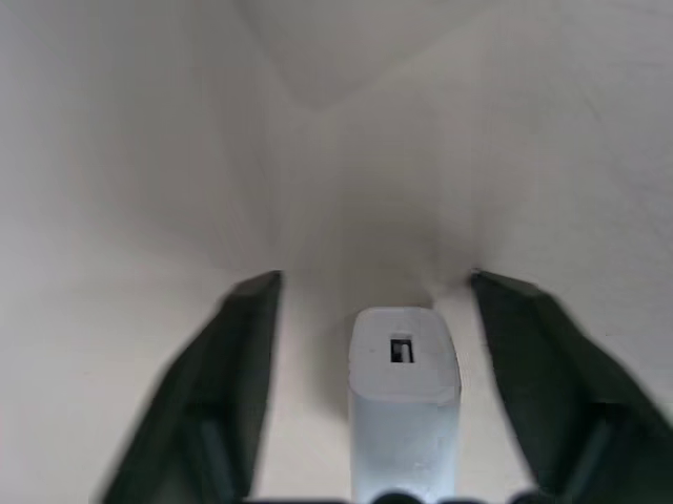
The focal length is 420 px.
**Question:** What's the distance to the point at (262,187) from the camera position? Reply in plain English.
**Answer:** Seen from the camera, the point at (262,187) lies at a depth of 10.5 cm.

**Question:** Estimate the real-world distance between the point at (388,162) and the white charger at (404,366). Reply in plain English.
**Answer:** A straight line from the point at (388,162) to the white charger at (404,366) would be 4.8 cm long.

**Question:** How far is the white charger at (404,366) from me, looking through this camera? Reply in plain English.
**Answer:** The white charger at (404,366) is at a depth of 9.2 cm.

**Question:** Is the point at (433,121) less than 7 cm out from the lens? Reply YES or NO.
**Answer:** NO

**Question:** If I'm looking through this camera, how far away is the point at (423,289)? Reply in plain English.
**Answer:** The distance from the camera to the point at (423,289) is 11.1 cm.

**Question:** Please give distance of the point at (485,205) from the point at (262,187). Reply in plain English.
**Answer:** The Euclidean distance from the point at (485,205) to the point at (262,187) measures 5.6 cm.

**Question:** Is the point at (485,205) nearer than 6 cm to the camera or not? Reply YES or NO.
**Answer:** NO

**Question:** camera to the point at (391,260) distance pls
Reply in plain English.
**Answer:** The point at (391,260) lies at roughly 10.9 cm from the camera.

